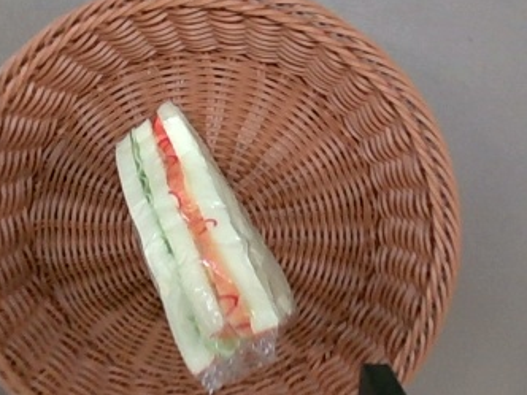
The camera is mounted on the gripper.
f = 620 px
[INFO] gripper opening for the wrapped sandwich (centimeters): 5.5
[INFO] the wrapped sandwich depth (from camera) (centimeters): 28.7
